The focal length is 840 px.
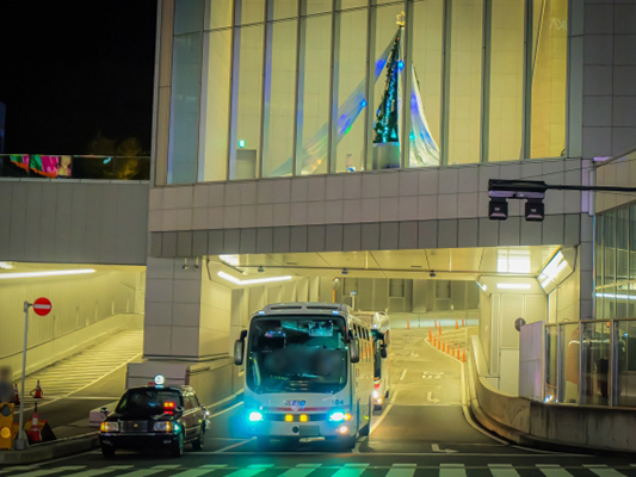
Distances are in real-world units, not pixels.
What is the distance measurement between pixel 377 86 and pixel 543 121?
621 centimetres

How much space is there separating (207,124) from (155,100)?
2498 millimetres

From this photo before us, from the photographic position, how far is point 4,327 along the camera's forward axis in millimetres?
36785

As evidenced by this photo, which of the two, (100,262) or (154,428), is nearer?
(154,428)

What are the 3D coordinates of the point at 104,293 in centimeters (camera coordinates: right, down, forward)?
(-1274, 331, 5006)

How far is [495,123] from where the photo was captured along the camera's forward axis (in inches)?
1072

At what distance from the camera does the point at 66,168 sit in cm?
3501

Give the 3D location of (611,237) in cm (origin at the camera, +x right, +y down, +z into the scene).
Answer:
(853, -2, 2423)

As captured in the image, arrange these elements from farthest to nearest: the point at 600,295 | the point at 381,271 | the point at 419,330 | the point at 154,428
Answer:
the point at 419,330 > the point at 381,271 > the point at 600,295 > the point at 154,428

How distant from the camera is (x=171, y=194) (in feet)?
109

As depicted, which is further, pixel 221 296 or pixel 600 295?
pixel 221 296

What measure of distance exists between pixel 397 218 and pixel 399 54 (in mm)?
5849

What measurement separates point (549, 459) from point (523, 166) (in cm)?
1147

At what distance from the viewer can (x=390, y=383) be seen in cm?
4097

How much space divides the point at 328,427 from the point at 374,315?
14.1m

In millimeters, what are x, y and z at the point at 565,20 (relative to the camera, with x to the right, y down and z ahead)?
(7839, -6911, 26491)

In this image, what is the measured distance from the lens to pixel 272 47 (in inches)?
1277

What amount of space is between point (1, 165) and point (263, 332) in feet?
65.3

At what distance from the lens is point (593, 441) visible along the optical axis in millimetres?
19254

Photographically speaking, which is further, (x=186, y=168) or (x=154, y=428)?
(x=186, y=168)

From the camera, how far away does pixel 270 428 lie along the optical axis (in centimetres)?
1895

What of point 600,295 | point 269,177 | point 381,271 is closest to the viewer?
point 600,295

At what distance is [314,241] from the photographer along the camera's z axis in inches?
1198
